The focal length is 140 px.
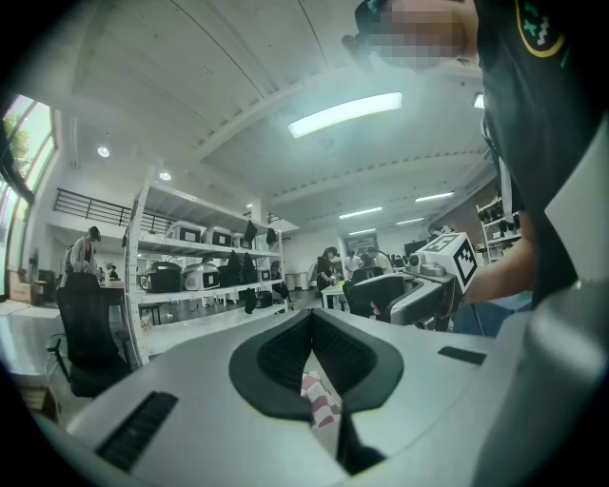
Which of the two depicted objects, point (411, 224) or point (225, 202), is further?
point (411, 224)

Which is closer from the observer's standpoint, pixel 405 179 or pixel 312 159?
pixel 312 159

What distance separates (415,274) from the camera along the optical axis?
19.4cm

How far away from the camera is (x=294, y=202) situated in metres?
3.70

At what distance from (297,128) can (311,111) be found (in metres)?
0.42

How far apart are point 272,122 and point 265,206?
179.6 centimetres

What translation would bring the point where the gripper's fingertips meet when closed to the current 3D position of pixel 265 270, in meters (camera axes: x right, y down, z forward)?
(-0.662, 0.416, 2.075)

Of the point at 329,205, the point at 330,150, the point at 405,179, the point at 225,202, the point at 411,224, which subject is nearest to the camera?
the point at 330,150

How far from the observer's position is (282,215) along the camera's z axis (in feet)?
13.24

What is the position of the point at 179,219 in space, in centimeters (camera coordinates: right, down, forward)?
(-154.7, -26.3, 140.4)

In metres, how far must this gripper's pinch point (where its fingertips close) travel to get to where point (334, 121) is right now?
1.75

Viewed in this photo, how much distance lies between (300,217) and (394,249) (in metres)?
4.22

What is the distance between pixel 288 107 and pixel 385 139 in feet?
5.19

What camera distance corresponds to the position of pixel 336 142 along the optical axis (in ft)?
6.36

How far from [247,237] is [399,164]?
123.35 inches

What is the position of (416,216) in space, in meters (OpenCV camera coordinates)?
(4.604, -1.029, 5.141)

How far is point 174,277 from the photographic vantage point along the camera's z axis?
0.95 meters

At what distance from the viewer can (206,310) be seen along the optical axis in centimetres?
319.5

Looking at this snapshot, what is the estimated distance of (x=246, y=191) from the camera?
8.502ft

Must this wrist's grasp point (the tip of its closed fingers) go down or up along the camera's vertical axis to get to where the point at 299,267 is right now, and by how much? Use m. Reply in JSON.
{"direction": "down", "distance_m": 1.067}

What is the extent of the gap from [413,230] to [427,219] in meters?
0.93

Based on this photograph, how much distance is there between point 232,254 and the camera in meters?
1.42

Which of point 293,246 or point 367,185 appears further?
point 293,246

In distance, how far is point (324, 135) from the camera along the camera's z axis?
1797 mm

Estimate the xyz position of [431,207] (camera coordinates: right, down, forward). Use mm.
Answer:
(5275, -1398, 4870)

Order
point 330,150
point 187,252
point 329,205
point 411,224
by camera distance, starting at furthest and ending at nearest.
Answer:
1. point 411,224
2. point 329,205
3. point 330,150
4. point 187,252

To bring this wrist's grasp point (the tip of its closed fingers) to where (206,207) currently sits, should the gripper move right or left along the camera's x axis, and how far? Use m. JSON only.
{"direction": "left", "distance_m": 1.029}
